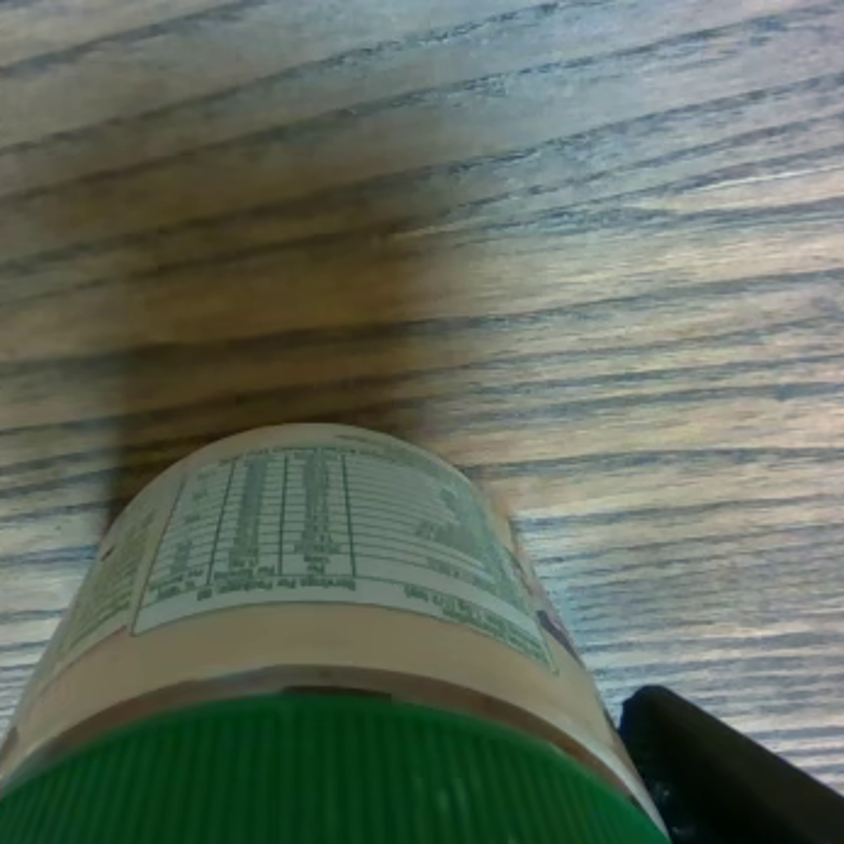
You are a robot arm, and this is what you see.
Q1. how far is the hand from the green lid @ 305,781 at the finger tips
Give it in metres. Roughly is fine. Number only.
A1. 0.04

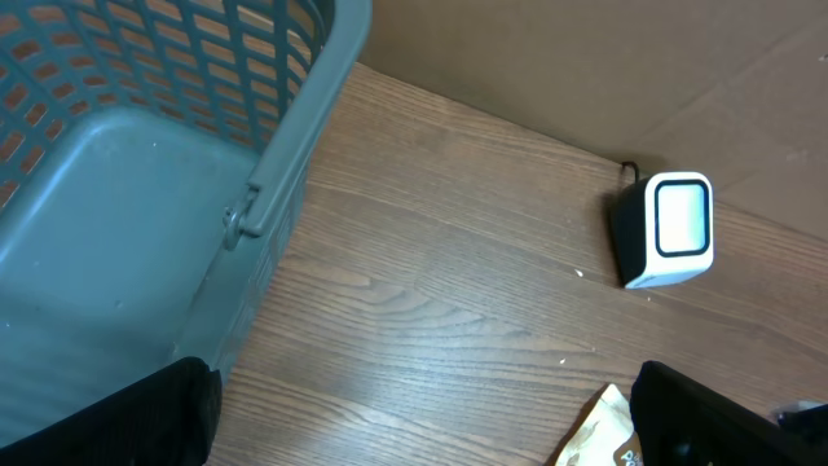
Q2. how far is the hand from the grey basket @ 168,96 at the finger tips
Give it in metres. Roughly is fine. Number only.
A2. 0.41

